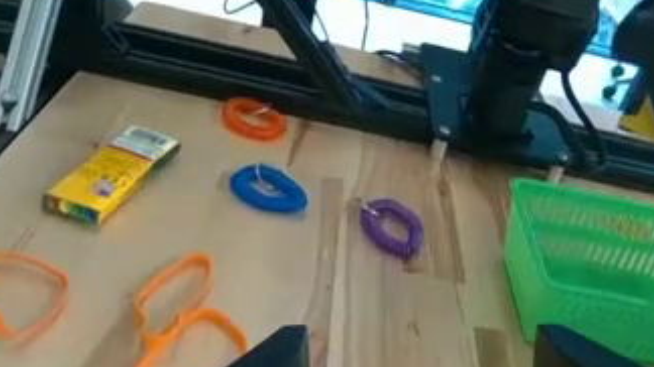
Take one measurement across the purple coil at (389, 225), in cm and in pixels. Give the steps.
Real size ≈ 4.7 cm
Endpoints: (361, 212), (421, 241)
Apparent size = √((421 - 361)² + (241 - 212)²) = 67 px
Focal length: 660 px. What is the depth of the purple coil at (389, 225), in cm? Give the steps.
Depth = focal length × real size / apparent size = 660 × 4.7 / 67 = 46.3 cm
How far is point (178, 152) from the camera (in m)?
0.477
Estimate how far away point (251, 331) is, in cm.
35.8
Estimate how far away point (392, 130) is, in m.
0.574
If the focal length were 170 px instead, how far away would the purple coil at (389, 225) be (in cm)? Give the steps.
Depth = focal length × real size / apparent size = 170 × 4.7 / 67 = 11.9 cm
